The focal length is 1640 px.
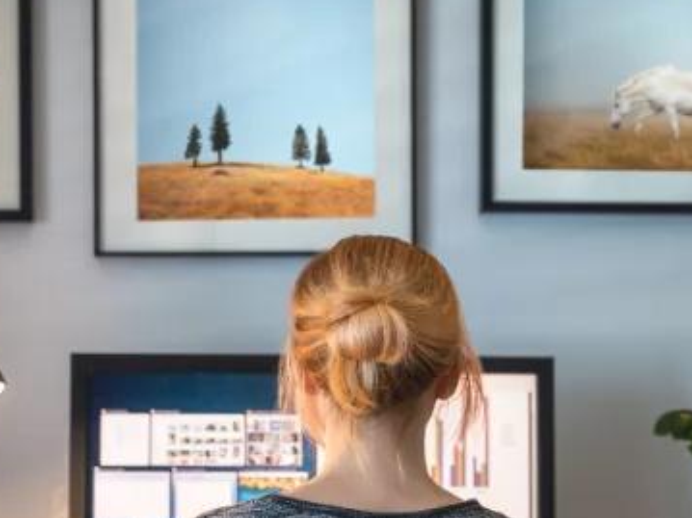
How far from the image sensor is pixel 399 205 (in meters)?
2.43

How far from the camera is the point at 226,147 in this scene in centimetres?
242

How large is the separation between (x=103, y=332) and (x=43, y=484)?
0.24 metres

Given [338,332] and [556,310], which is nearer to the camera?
[338,332]

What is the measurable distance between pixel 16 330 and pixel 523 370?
76 cm

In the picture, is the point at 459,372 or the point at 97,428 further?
the point at 97,428

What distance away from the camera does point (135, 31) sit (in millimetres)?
2414

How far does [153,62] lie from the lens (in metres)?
2.41

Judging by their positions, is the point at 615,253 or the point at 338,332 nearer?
the point at 338,332

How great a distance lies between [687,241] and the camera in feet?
8.15

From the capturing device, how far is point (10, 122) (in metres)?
2.41

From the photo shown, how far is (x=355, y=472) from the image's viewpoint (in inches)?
57.2

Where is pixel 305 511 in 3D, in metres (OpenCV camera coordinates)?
(-0.03, 0.22, 1.39)

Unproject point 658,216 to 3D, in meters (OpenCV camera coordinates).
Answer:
(0.47, -0.06, 2.48)

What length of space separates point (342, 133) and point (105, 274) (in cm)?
41

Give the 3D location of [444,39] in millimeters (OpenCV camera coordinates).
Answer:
(147, -329, 2462)

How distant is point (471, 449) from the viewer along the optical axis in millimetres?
2229

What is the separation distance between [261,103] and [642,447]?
2.55 feet

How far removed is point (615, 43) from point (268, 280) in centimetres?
63

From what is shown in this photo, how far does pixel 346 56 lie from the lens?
243 centimetres

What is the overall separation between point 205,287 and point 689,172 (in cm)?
75
